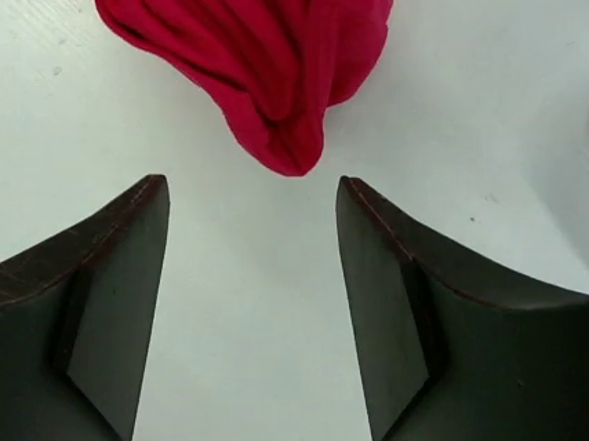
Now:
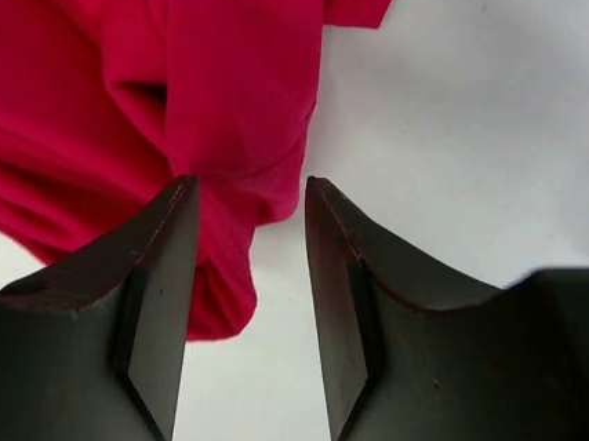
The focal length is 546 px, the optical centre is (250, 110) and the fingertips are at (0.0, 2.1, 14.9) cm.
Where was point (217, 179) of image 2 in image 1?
[343, 28]
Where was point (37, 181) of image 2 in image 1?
[193, 10]
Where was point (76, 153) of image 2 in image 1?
out of view
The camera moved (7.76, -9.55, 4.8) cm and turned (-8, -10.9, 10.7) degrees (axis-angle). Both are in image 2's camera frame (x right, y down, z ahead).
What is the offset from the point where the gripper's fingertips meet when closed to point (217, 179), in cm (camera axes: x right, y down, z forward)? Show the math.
Match in image 1: (343, 28)
Lens distortion: small
Corrected for the turn = (343, 28) rotated by (8, 10.9, -10.7) degrees = (433, -86)
Shift in y = -86 − 179 = -265 px
Pixels from centre = -86 − 110 = -196 px
Depth = (focal length × move down − pixels from centre × move ahead) / shift = (546 × (-9.55) − (-196) × 4.8) / (-265) = (-5214.3 − (-940.8)) / (-265) = -4273.5 / (-265) = 16.1 cm
Right of the camera = (x − centre x) × depth / focal length = (217 − 250) × 16.1 / 546 = -1.0 cm
Down from the camera = (y − centre y) × depth / focal length = (179 − 110) × 16.1 / 546 = 2.0 cm
Offset = (right, down, depth) − fingertips = (-1.0, 2.0, 16.1) − (0.0, 2.1, 14.9) = (-1.0, -0.1, 1.2) cm
Would closing now pinch that exact spot? maybe
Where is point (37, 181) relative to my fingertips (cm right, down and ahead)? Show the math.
Match in image 1: (193, 10)
Lens distortion: small
Corrected for the turn = (193, 10) rotated by (8, 10.9, -10.7) degrees = (271, -67)
Shift in y = -67 − 181 = -248 px
Pixels from centre = -67 − 110 = -177 px
Depth = (focal length × move down − pixels from centre × move ahead) / shift = (546 × (-9.55) − (-177) × 4.8) / (-248) = (-5214.3 − (-849.6)) / (-248) = -4364.7 / (-248) = 17.6 cm
Right of the camera = (x − centre x) × depth / focal length = (37 − 250) × 17.6 / 546 = -6.9 cm
Down from the camera = (y − centre y) × depth / focal length = (181 − 110) × 17.6 / 546 = 2.3 cm
Offset = (right, down, depth) − fingertips = (-6.9, 2.3, 17.6) − (0.0, 2.1, 14.9) = (-6.9, 0.2, 2.7) cm
Would closing now pinch that exact spot? no
